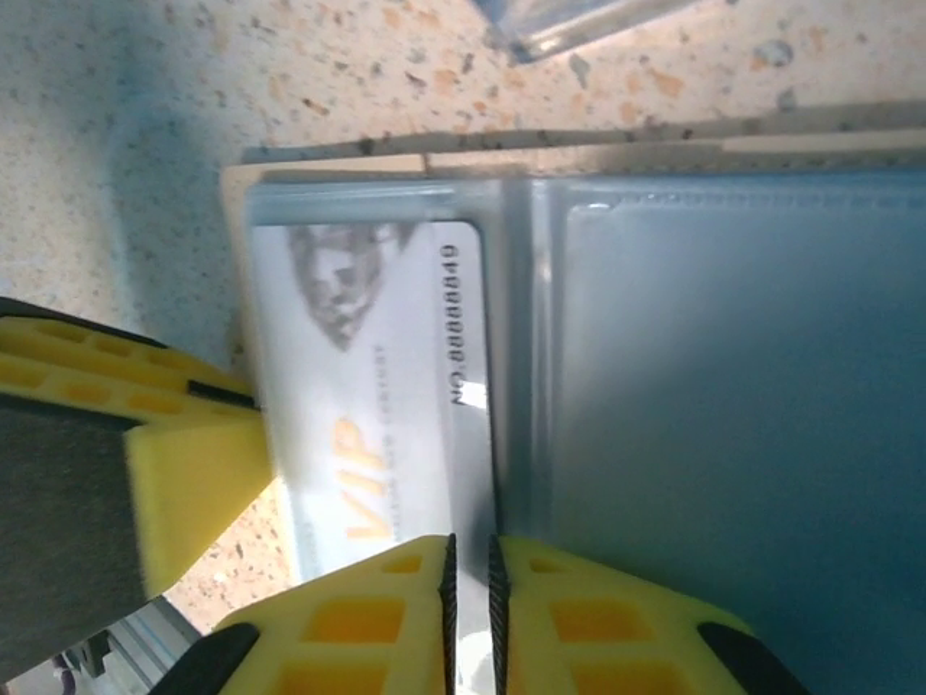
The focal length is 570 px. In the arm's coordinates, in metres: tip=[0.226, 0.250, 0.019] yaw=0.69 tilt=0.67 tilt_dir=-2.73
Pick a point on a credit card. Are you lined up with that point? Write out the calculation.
Credit card: at (378, 393)
Going straight down, the gripper lands at: (486, 552)
Error right in the image ≈ -0.022 m
Error up in the image ≈ 0.025 m
Image right, in the arm's axes = (cos(yaw), sin(yaw)) = (cos(0.69), sin(0.69)) = (0.771, 0.637)
Image up, in the arm's axes = (-sin(yaw), cos(yaw)) = (-0.637, 0.771)
Move = error right * image right + error up * image up = -0.022 * (0.771, 0.637) + 0.025 * (-0.637, 0.771) = (-0.033, 0.005) m
New position = tip + move = (0.226, 0.250) + (-0.033, 0.005) = (0.193, 0.255) m
Distance to move = sqrt((-0.033)^2 + 0.005^2) = 0.033 m
Lined up (within 0.02 m)? 0.033 >= 0.02, so no
